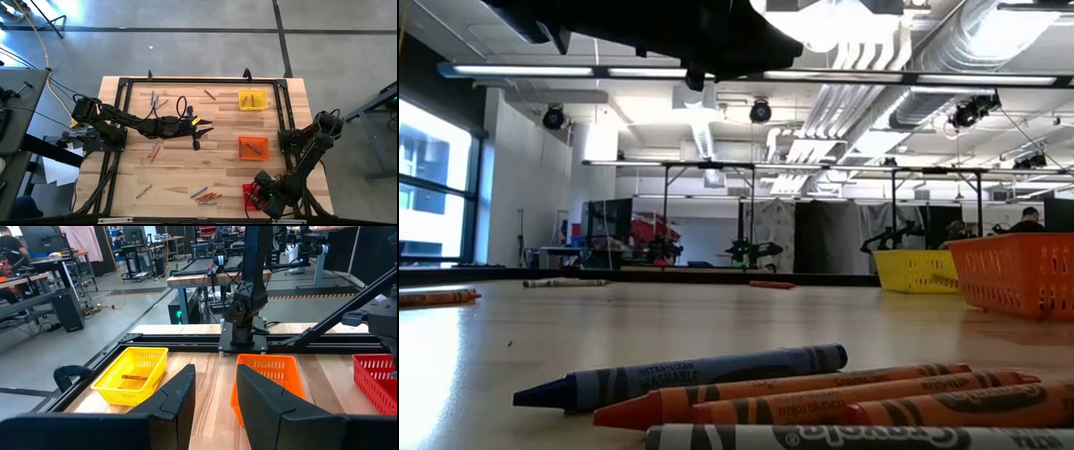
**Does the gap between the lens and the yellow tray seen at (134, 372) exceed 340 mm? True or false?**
true

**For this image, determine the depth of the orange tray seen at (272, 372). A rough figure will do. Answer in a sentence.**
By my estimate, the orange tray seen at (272, 372) is 423 mm from the camera.

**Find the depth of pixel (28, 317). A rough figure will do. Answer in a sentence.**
The picture puts pixel (28, 317) at a depth of 3173 mm.

